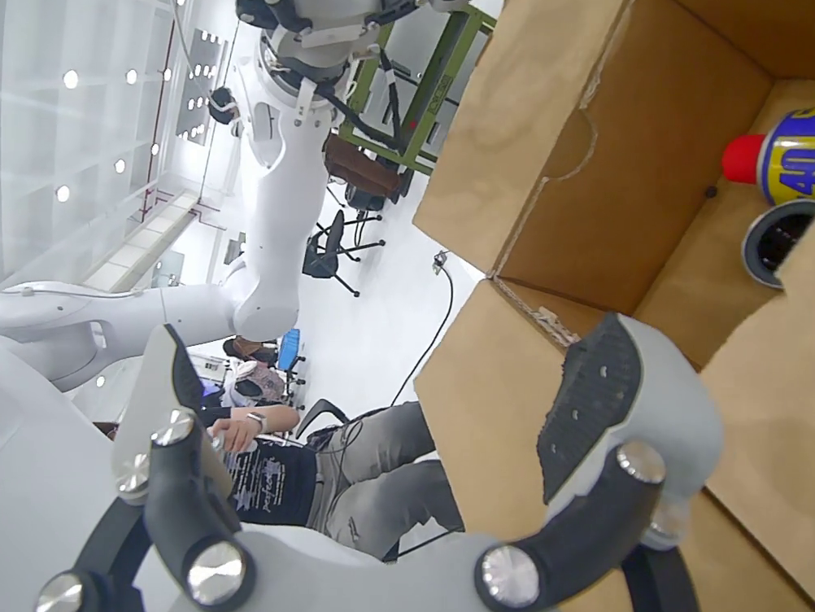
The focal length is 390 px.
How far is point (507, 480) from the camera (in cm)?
22.3
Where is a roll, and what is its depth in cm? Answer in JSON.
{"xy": [776, 242], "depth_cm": 20.5}
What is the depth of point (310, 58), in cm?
25.8
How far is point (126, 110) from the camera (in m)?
5.204
